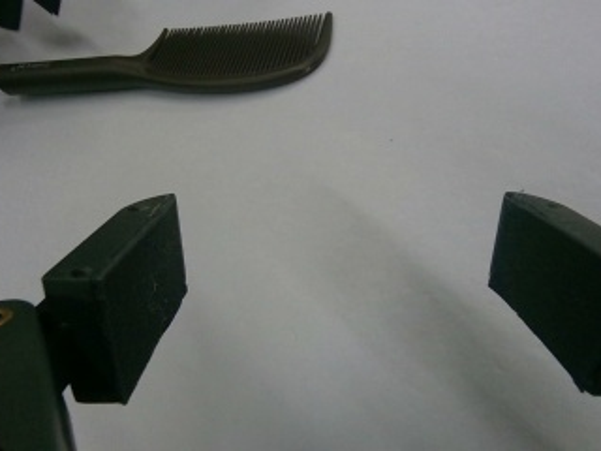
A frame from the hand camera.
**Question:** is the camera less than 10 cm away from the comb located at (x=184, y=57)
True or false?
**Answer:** False.

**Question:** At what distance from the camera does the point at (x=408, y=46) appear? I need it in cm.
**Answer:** Approximately 19 cm.

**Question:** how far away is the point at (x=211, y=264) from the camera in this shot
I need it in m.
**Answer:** Approximately 0.17 m.

